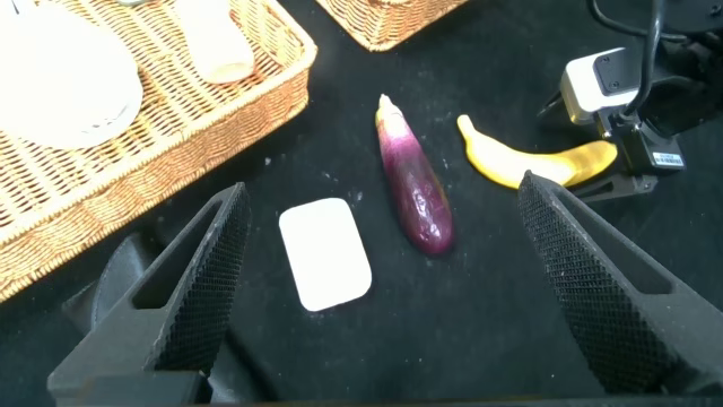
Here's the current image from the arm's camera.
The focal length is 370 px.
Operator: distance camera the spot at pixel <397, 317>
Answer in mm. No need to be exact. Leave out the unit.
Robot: 304
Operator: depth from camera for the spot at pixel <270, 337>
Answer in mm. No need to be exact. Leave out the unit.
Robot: 280
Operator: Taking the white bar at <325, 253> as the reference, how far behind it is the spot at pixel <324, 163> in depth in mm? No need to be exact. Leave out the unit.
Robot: 56
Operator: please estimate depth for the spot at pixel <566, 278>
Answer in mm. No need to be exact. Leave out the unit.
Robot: 96
